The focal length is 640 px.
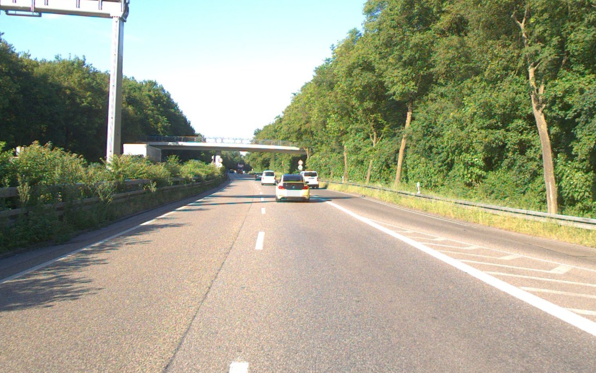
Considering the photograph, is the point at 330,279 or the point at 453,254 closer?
the point at 330,279

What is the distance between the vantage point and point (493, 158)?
105 ft

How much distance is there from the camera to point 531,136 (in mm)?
27168

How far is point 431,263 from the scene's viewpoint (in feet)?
36.9

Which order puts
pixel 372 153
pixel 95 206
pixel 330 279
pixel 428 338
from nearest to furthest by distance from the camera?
pixel 428 338
pixel 330 279
pixel 95 206
pixel 372 153

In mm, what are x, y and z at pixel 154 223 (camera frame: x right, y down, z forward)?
(-4316, 1056, 19554)

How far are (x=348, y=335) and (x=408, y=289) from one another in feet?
8.52

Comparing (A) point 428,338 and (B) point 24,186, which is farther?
(B) point 24,186

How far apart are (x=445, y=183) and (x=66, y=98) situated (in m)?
57.0

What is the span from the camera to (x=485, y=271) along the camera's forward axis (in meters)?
10.3

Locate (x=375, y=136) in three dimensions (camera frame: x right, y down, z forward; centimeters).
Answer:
(737, -448, 6066)

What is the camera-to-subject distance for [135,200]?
24.5 m

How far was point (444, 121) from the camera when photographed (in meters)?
37.3

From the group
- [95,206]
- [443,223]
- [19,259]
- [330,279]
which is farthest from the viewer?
[443,223]

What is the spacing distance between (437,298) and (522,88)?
881 inches

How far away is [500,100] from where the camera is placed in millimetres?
27070

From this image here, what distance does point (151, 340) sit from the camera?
5961 millimetres

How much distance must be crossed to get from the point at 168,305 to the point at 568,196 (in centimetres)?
2052

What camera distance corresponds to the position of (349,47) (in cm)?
4573

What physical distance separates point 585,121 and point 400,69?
22135 millimetres

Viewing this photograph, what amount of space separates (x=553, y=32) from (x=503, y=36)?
24.2 ft

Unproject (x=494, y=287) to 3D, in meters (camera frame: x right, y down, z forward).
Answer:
(2.70, 1.32, 8.80)

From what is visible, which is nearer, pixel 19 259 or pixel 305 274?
pixel 305 274
